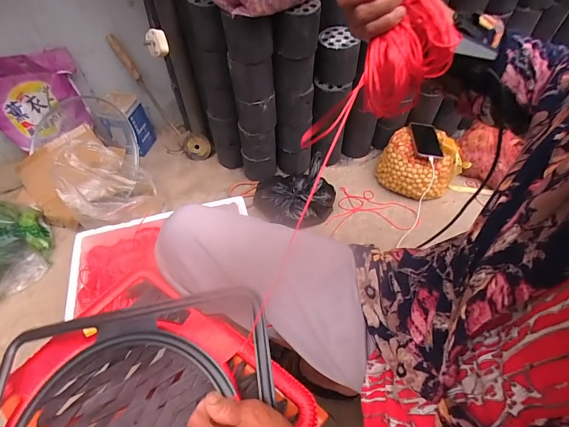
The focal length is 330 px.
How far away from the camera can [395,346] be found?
33.6 cm

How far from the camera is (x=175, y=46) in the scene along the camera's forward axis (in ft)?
2.809

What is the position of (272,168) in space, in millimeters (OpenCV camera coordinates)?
(-38, -139, 1002)

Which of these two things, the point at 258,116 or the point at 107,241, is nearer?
the point at 107,241

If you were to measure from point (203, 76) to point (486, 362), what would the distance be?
0.881m

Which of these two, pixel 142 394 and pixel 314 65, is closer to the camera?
pixel 142 394

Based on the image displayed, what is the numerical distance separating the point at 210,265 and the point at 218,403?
15.2 centimetres

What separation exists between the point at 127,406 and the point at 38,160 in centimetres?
92.4

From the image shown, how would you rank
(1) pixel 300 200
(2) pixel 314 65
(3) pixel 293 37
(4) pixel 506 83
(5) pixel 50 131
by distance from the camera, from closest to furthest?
1. (4) pixel 506 83
2. (3) pixel 293 37
3. (2) pixel 314 65
4. (1) pixel 300 200
5. (5) pixel 50 131

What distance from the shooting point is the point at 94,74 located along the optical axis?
40.29 inches

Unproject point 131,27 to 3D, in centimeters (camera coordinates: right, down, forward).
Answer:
(-45.1, -54.9, 96.3)

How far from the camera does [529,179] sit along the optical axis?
0.763ft

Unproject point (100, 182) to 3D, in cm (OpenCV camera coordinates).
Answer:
(-50.0, -8.5, 88.4)

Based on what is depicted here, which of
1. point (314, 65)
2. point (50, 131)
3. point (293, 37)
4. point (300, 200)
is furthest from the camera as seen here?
point (50, 131)

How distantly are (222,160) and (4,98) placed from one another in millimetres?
667

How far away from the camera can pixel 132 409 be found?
0.395 m

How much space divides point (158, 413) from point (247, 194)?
69.9 cm

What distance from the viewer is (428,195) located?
945 mm

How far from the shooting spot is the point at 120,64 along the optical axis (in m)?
1.015

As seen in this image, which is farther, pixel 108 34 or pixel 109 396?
pixel 108 34

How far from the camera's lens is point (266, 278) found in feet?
1.337

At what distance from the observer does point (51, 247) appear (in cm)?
91.6

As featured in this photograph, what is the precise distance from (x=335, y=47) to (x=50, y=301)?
95.5 centimetres
